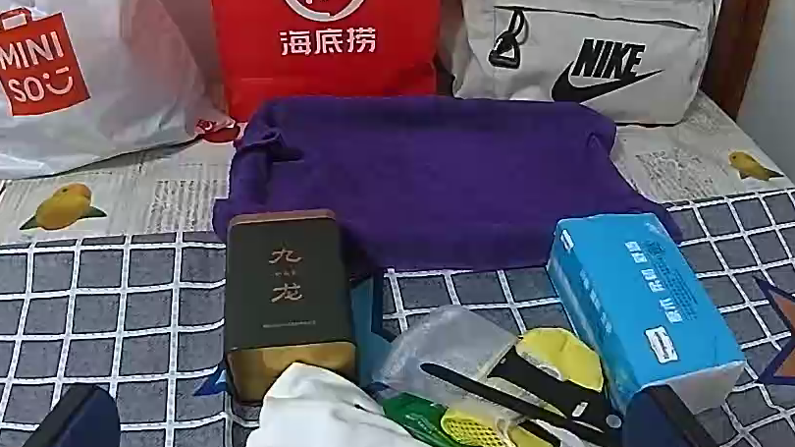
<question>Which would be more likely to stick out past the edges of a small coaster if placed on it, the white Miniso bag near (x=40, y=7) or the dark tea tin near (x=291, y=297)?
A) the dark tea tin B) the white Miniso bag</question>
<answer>B</answer>
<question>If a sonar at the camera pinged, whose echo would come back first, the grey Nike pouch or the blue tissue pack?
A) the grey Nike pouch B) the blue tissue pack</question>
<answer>B</answer>
